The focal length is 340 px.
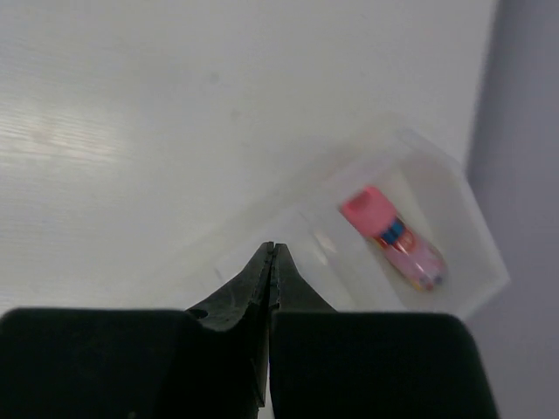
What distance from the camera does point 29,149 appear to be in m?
0.274

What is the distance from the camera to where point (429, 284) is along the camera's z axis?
349mm

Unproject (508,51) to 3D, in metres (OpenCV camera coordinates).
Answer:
(0.259, -0.183, 0.397)

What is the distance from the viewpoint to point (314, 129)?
0.338m

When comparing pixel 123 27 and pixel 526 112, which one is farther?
pixel 526 112

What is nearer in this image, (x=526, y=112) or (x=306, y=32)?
(x=306, y=32)

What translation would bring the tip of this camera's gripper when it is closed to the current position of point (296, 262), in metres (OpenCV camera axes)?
(0.015, 0.037, 0.197)

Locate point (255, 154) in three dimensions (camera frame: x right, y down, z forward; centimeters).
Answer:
(-3.0, -4.9, 32.6)

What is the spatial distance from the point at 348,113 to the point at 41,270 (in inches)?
12.41

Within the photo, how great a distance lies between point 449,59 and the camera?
368 millimetres

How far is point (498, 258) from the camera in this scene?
1.067ft

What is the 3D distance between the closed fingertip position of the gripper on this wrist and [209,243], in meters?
0.190

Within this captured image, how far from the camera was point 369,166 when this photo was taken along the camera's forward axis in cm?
32.2

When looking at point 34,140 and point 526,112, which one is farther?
point 526,112

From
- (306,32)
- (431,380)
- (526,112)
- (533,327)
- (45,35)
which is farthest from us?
(526,112)

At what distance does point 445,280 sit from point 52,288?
0.373 m

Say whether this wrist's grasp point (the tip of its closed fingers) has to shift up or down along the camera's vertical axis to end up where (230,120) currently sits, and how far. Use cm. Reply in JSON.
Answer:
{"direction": "up", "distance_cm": 9.8}

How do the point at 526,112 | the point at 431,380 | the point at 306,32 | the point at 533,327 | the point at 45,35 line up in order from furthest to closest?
the point at 526,112 → the point at 533,327 → the point at 306,32 → the point at 45,35 → the point at 431,380

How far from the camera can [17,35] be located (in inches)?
10.26

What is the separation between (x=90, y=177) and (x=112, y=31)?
0.122 metres

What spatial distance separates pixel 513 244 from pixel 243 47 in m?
0.350

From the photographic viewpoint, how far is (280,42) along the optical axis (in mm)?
317

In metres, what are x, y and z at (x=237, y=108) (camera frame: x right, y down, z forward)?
(-0.046, -0.090, 0.315)

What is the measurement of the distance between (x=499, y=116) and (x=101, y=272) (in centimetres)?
46.2

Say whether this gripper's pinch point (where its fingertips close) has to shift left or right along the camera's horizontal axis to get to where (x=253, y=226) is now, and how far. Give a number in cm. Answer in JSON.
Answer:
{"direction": "left", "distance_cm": 2.7}

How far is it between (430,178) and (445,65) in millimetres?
134

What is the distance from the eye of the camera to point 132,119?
0.292 meters
